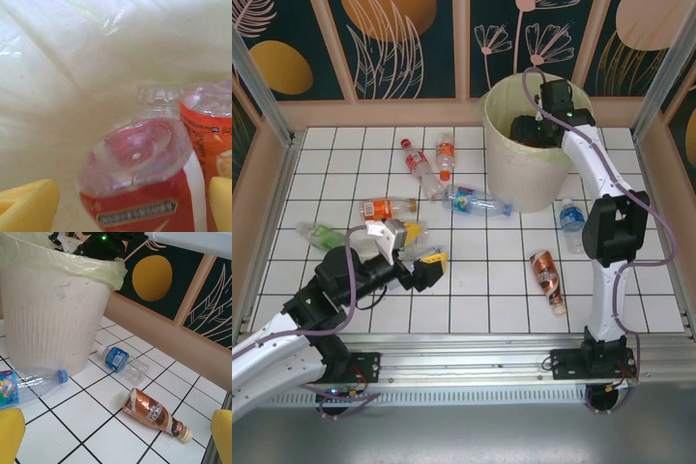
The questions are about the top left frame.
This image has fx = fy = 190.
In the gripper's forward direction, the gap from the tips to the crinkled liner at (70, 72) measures 74mm.
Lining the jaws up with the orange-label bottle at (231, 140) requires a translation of 56mm to the right and 13mm up.
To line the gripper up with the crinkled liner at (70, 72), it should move 46mm to the left and 39mm up.
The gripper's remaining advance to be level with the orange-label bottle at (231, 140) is 22mm.
